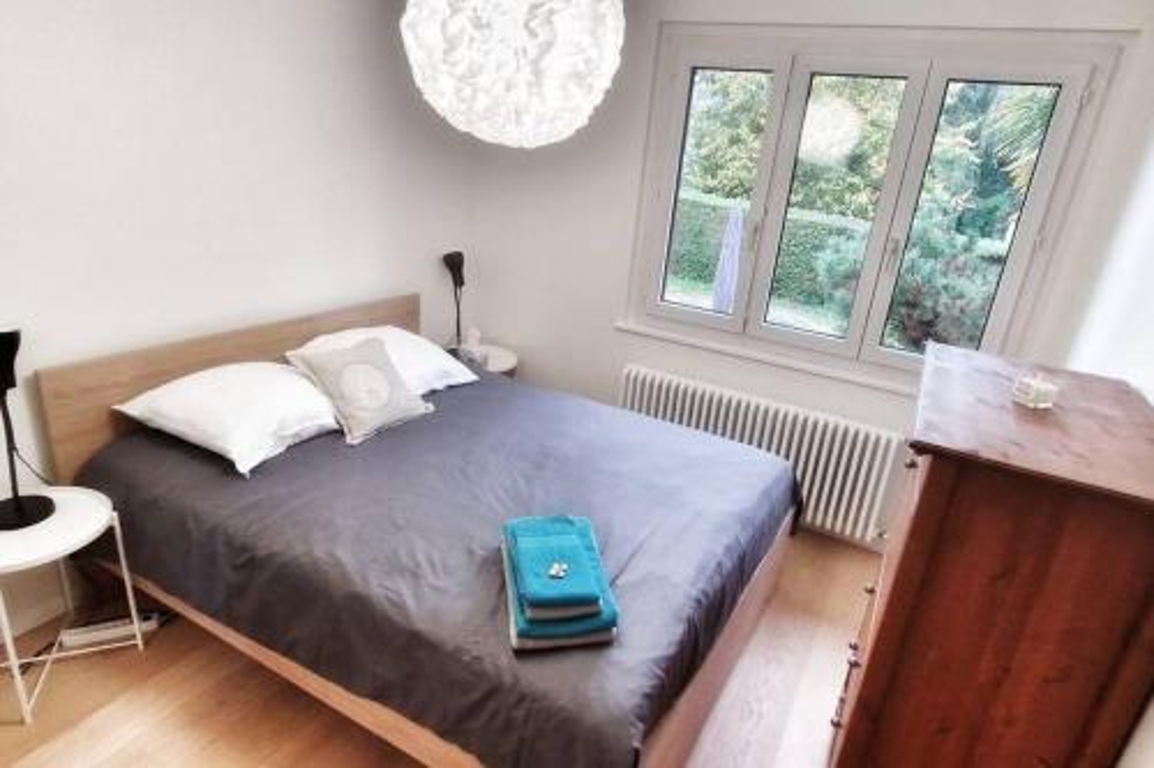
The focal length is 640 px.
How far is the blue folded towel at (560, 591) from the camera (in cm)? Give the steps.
Opposite edges: (560, 515), (560, 648)
Actual size ≈ 31.7 cm
Size in the image = 648 − 515 = 133 px
Depth = focal length × actual size ÷ size in the image = 640 × 31.7 ÷ 133 = 152.5 cm
